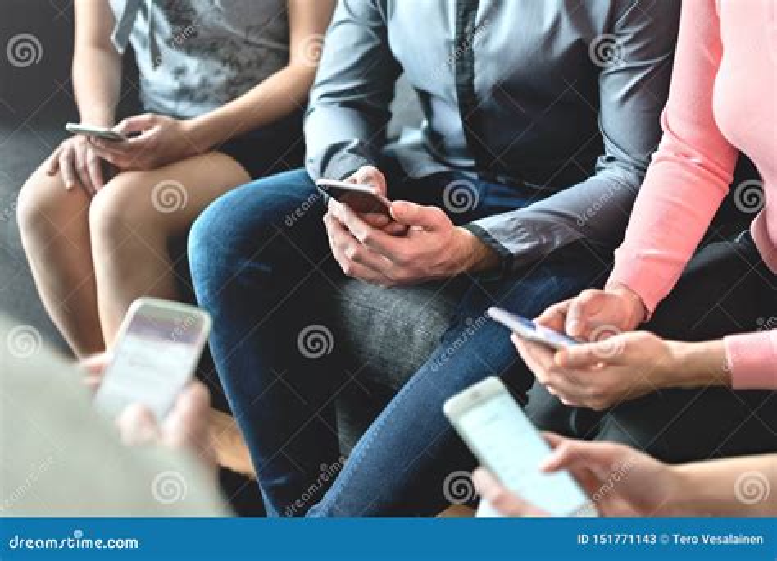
longest extent of the smartphone at [513, 448]: 0.14 m
